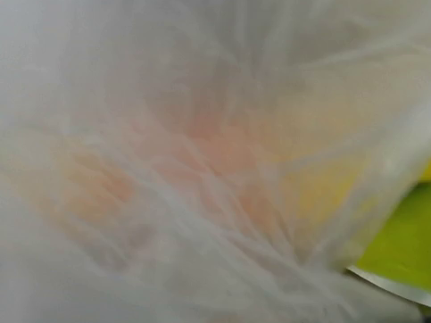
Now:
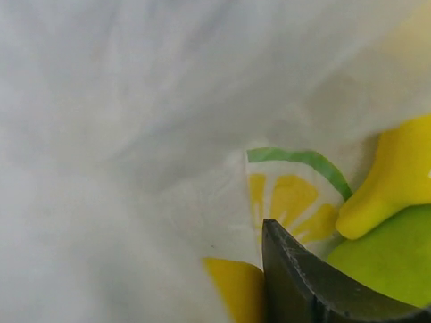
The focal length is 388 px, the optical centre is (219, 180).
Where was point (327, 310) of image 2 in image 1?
on the gripper
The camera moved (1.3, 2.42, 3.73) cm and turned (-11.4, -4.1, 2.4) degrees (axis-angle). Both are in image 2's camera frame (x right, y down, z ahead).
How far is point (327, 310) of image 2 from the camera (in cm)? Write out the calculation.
In image 1: it moves with the camera, so can't triangulate
Depth by eye ≈ 6.1 cm
